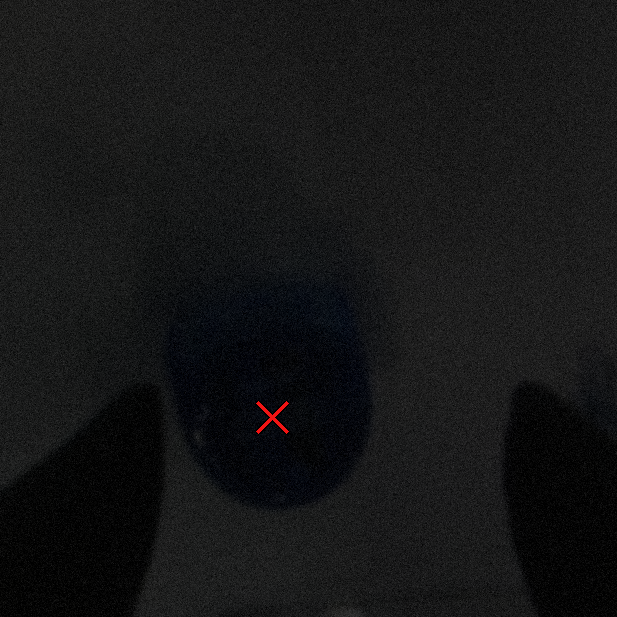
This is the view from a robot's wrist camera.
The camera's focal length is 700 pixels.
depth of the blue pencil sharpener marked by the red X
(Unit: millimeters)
Estimated at 128 mm.
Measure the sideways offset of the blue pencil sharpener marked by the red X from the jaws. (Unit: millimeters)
12 mm to the left.
